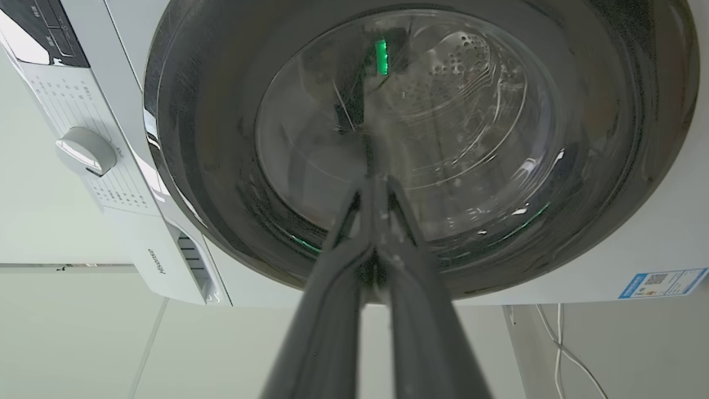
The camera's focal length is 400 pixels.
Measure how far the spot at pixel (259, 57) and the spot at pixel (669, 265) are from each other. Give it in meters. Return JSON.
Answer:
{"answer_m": 0.599}
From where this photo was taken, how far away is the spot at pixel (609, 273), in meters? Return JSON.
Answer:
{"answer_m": 0.549}
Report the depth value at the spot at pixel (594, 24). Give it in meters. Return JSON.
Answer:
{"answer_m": 0.284}
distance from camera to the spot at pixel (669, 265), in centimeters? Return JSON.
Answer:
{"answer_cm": 54.5}
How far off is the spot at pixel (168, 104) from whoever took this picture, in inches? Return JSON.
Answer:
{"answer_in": 12.7}
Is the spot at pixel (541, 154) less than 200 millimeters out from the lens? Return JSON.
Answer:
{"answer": false}
